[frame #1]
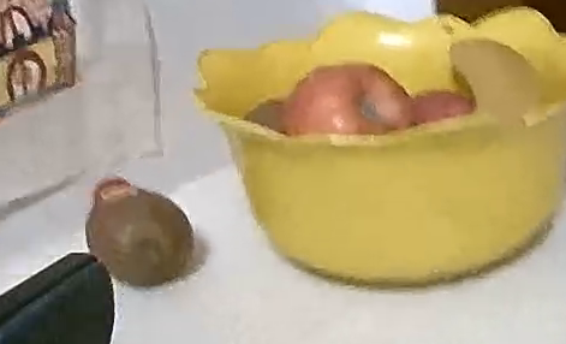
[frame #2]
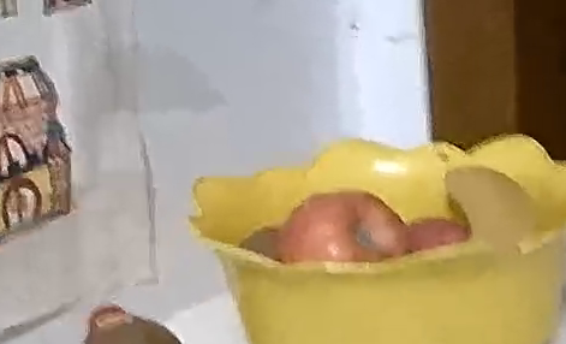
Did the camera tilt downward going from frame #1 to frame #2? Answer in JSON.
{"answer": "no"}
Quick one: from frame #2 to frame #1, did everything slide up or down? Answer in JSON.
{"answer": "up"}
